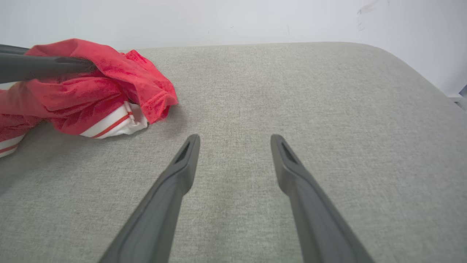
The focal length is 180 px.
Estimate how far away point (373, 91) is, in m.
0.236
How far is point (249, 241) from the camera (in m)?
0.128
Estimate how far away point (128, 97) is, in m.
0.182
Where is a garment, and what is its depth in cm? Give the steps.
Location: (99, 104)
Endpoints: (72, 39), (90, 136)
Size in pixels = √((90 − 72)² + (136 − 39)²) = 99 px
Actual size ≈ 9.1 cm
Distance = focal length × actual size / size in pixels = 180 × 9.1 / 99 = 16.5 cm
